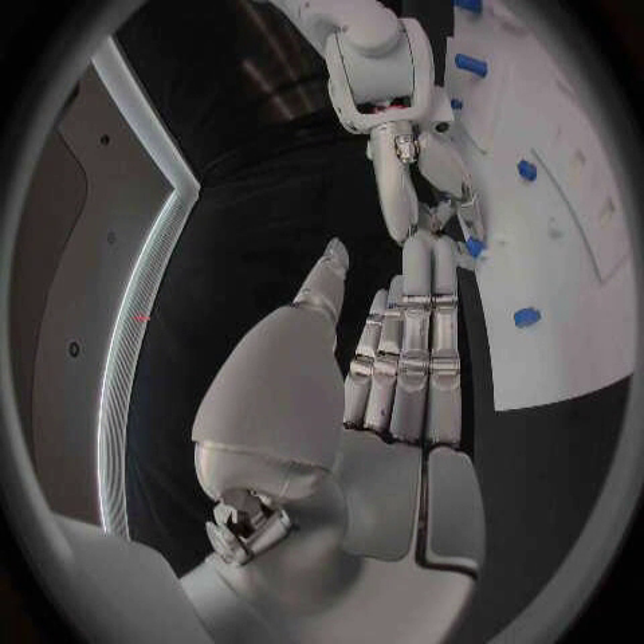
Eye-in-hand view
Prompt: What's the z-distance of the spot at [486, 311] from the camera? Measure in inches.
Response: Depth: 7.5 in.

Prompt: camera to the spot at [346, 195] longer than camera to the spot at [480, 368]? Return a boolean.
Response: True

Prompt: What depth would a depth sensor at the camera report for the spot at [228, 264]? Measure in inches.
Response: The camera is 33.7 in from the spot at [228, 264].

Prompt: Please tell me the depth of the spot at [172, 348] as seen from the camera. Measure in inches.
Response: Depth: 29.9 in.

Prompt: Please tell me the depth of the spot at [487, 315] as seen from the camera. Measure in inches.
Response: Around 7.4 in.

Prompt: Need depth of the spot at [263, 201] from the camera. Measure in inches.
Response: Close to 37.9 in.

